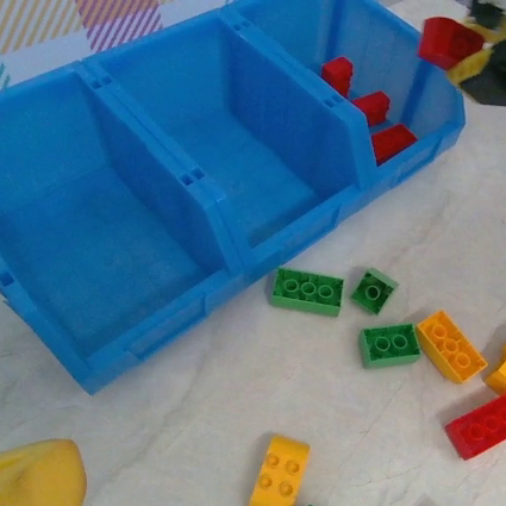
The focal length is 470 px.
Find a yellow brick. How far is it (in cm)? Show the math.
Position in the image: (278, 485)
Opposite edges: (259, 474), (299, 487)
Apparent span = √((299 - 259)² + (487 - 474)²) = 42 px
True span ≈ 3.1 cm
Distance = focal length · true span / apparent span = 470 · 3.1 / 42 = 34.7 cm
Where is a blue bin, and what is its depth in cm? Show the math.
Position in the image: (126, 187)
Opposite edges: (127, 44), (278, 265)
Apparent span = √((278 - 127)² + (265 - 44)²) = 268 px
True span ≈ 24.9 cm
Distance = focal length · true span / apparent span = 470 · 24.9 / 268 = 43.7 cm
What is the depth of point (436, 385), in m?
0.420
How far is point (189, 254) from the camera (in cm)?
45.0
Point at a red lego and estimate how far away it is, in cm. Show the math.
Position in the image: (500, 419)
Opposite edges: (479, 409), (498, 443)
Apparent span = √((498 - 479)² + (443 - 409)²) = 39 px
True span ≈ 3.0 cm
Distance = focal length · true span / apparent span = 470 · 3.0 / 39 = 36.2 cm
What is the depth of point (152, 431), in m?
0.374
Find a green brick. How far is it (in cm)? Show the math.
Position in the image: (388, 345)
Opposite edges: (361, 349), (417, 342)
Apparent span = √((417 - 361)² + (349 - 342)²) = 56 px
True span ≈ 5.2 cm
Distance = focal length · true span / apparent span = 470 · 5.2 / 56 = 43.6 cm
